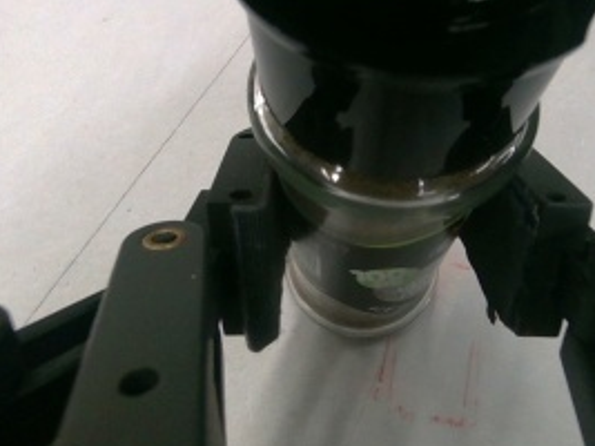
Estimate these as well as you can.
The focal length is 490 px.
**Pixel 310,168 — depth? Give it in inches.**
2.7in

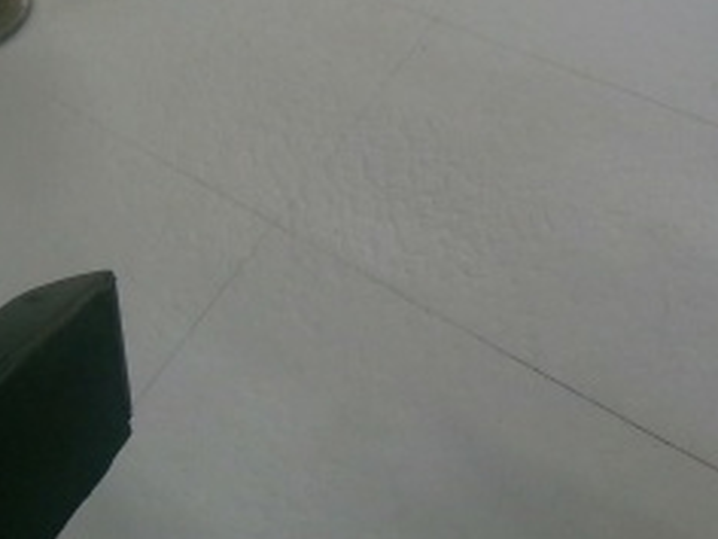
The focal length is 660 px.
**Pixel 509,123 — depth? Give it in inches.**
8.0in

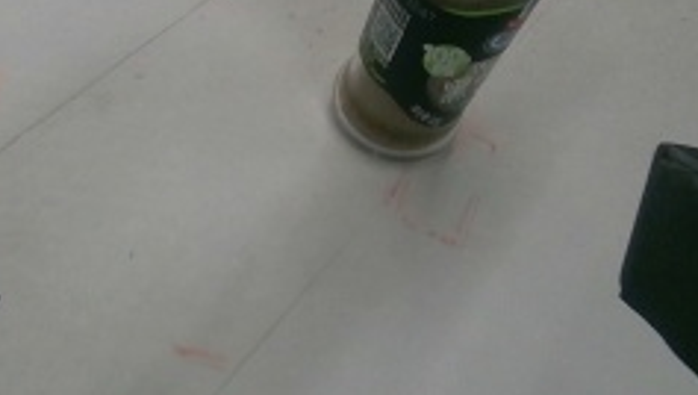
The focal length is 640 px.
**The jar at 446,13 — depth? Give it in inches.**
6.1in

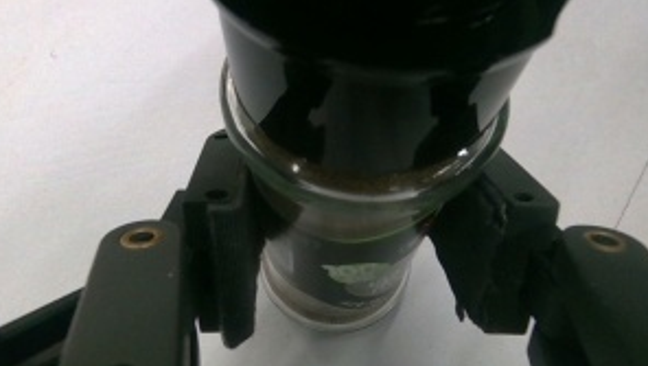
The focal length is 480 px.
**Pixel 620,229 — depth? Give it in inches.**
5.8in

